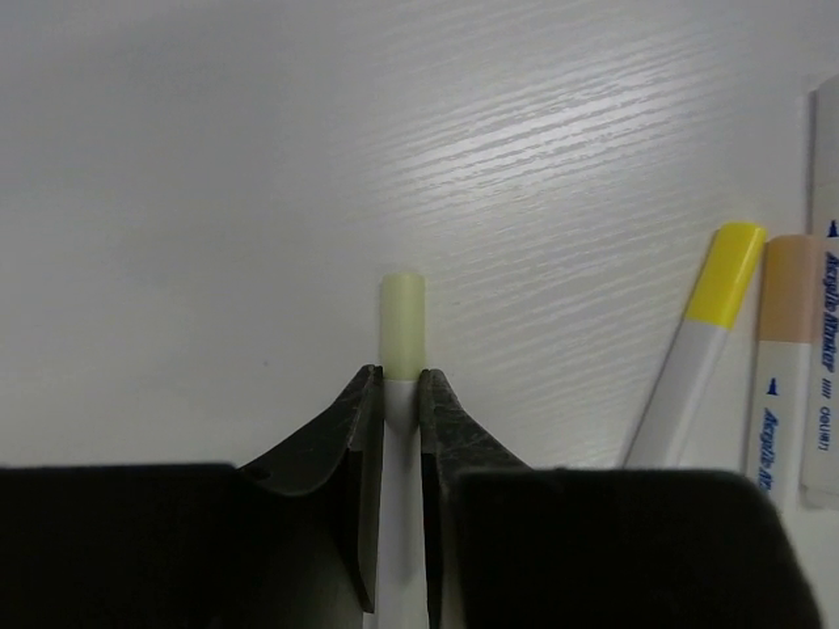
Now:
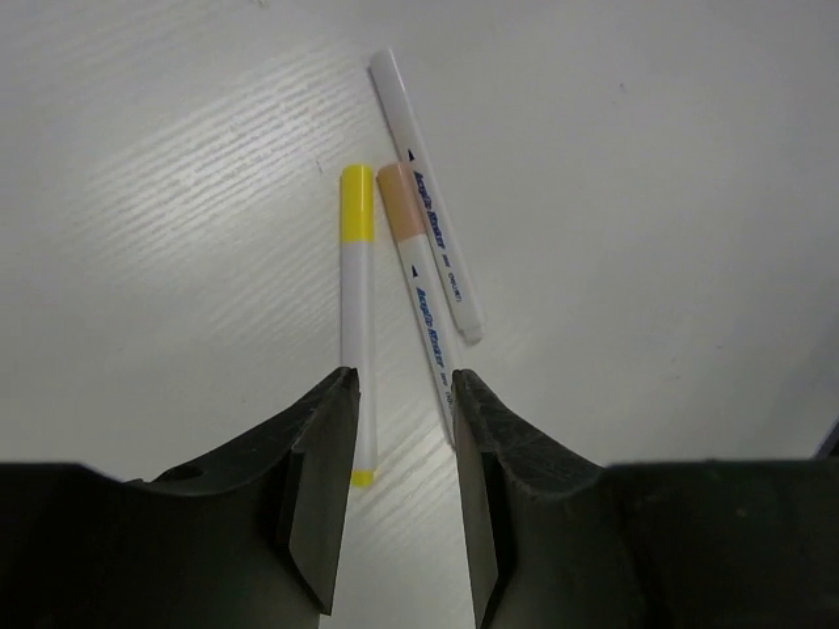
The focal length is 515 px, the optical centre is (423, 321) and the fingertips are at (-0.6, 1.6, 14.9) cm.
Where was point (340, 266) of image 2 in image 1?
[670, 344]
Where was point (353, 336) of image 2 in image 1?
[655, 439]
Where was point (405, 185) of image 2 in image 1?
[808, 269]
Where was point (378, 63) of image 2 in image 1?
[832, 89]
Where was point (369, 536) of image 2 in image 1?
out of view
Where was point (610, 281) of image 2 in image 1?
out of view
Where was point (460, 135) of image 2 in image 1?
out of view
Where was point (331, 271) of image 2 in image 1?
[655, 346]
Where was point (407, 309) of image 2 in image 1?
[736, 428]
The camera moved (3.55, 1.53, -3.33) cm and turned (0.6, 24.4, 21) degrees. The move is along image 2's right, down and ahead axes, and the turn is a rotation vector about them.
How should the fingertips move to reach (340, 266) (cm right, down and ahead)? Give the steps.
Same point in image 1: (670, 344)
Lens distortion: small
Corrected for the turn = (670, 344) rotated by (-0.6, -24.4, -21) degrees = (432, 303)
Disparity in x = 432 − 340 = 92 px
Pixels from centre = 432 − 423 = 9 px
Depth = (focal length × move right − pixels from centre × move ahead) / disparity = (515 × 3.55 − 9 × (-3.33)) / 92 = (1828.25 − (-29.97)) / 92 = 1858.22 / 92 = 20.2 cm
Right of the camera = (x − centre x) × depth / focal length = (340 − 423) × 20.2 / 515 = -3.3 cm
Down from the camera = (y − centre y) × depth / focal length = (266 − 321) × 20.2 / 515 = -2.2 cm
From the fingertips = (right, down, depth) − fingertips = (-3.3, -2.2, 20.2) − (-0.6, 1.6, 14.9) = (-2.7, -3.8, 5.3) cm
If I closed now, would that point be between the fingertips? no
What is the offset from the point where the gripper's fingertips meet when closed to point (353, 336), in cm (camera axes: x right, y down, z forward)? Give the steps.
Same point in image 1: (655, 439)
Lens distortion: small
Corrected for the turn = (655, 439) rotated by (-0.6, -24.4, -21) degrees = (451, 388)
Disparity in x = 451 − 353 = 98 px
Pixels from centre = 451 − 423 = 28 px
Depth = (focal length × move right − pixels from centre × move ahead) / disparity = (515 × 3.55 − 28 × (-3.33)) / 98 = (1828.25 − (-93.24)) / 98 = 1921.49 / 98 = 19.6 cm
Right of the camera = (x − centre x) × depth / focal length = (353 − 423) × 19.6 / 515 = -2.7 cm
Down from the camera = (y − centre y) × depth / focal length = (336 − 321) × 19.6 / 515 = 0.6 cm
From the fingertips = (right, down, depth) − fingertips = (-2.7, 0.6, 19.6) − (-0.6, 1.6, 14.9) = (-2.1, -1.0, 4.7) cm
If I closed now, would that point be between the fingertips? no
